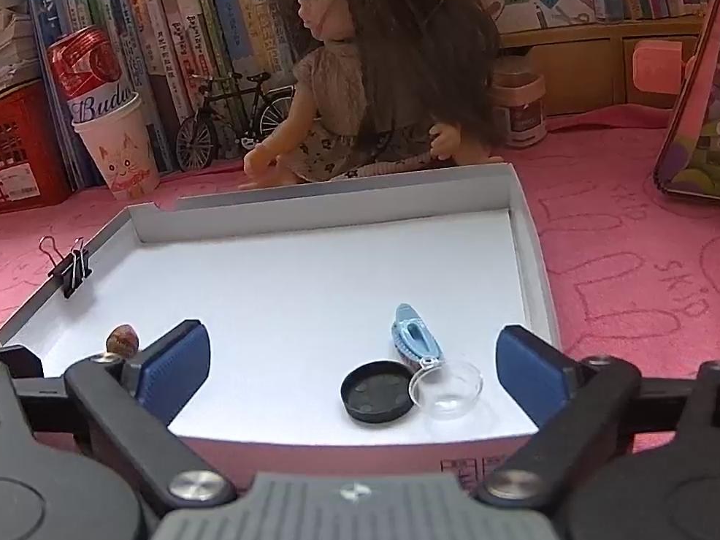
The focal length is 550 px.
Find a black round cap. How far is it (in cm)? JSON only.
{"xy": [380, 391], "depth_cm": 23.3}
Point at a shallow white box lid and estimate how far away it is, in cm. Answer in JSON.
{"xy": [533, 259], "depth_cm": 26.2}
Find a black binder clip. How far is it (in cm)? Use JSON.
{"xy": [71, 270], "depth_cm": 34.0}
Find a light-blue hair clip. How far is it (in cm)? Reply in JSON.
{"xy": [418, 336], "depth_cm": 25.8}
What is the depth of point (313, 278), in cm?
33.5
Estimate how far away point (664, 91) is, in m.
0.344
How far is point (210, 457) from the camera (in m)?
0.187
